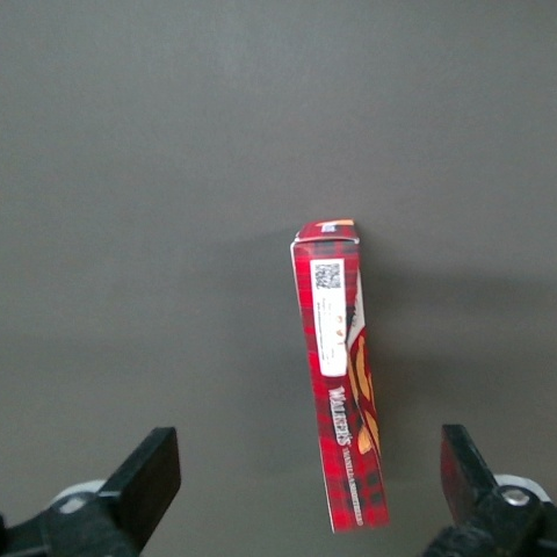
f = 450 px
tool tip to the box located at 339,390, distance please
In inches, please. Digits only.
5
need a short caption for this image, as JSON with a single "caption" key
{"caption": "A red tartan Walkers box on a plain grey surface between two black gripper jaws"}
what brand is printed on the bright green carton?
The carton is red, not green, and the brand on it is Walkers.
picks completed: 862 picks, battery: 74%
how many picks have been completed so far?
862 picks have been completed.
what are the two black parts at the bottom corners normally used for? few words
gripping and holding objects
